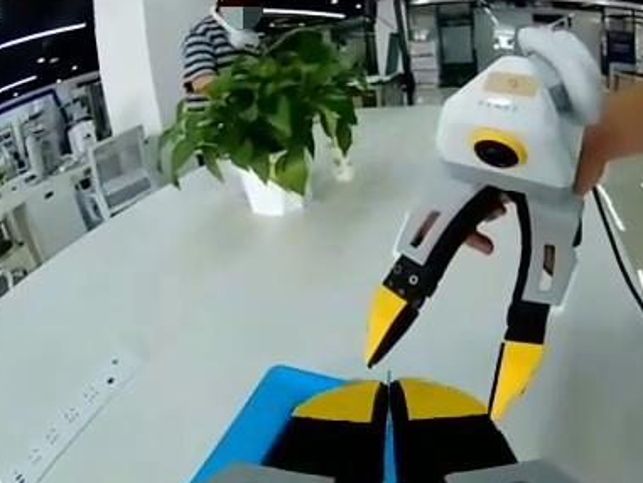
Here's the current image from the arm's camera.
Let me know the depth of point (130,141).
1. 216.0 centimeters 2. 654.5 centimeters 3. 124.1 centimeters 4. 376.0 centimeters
1
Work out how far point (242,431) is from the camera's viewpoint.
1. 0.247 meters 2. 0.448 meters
1
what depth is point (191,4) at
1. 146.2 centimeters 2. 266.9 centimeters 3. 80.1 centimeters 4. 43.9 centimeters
2
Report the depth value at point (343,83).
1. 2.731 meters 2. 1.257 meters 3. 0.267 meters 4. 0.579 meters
4
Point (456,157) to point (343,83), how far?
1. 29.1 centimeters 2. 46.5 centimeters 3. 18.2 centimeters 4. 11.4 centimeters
2
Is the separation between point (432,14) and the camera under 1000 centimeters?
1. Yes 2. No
1
